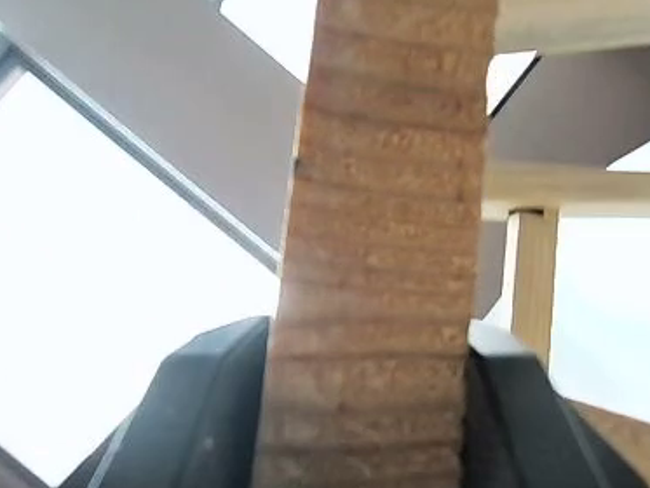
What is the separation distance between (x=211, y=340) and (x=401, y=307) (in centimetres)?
2.9

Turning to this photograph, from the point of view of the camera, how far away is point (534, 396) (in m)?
0.065

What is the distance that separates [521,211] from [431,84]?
148 mm

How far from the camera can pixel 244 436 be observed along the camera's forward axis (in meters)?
0.074

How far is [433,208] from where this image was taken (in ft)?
0.261

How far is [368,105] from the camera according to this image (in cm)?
8.4

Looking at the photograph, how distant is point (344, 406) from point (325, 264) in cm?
2.1

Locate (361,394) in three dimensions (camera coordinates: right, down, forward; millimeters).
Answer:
(5, 21, 73)

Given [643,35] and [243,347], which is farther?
[643,35]

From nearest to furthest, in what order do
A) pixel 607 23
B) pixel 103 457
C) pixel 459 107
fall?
pixel 103 457, pixel 459 107, pixel 607 23

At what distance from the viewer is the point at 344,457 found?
7.1 cm

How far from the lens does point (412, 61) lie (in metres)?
0.085

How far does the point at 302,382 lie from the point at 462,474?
0.026 metres

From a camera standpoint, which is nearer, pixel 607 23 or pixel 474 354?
pixel 474 354

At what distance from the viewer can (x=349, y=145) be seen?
82 mm

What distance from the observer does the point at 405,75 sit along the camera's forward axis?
0.085 m

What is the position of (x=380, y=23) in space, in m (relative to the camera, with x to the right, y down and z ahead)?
(0.009, -0.034, 0.087)

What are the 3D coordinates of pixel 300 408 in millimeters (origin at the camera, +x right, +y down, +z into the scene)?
(-3, 23, 72)

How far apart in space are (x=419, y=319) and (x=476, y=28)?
0.157 feet

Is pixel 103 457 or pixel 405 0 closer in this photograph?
pixel 103 457

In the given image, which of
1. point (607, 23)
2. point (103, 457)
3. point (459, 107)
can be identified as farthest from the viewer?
point (607, 23)

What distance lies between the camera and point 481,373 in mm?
70

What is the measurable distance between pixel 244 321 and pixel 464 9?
0.062 m
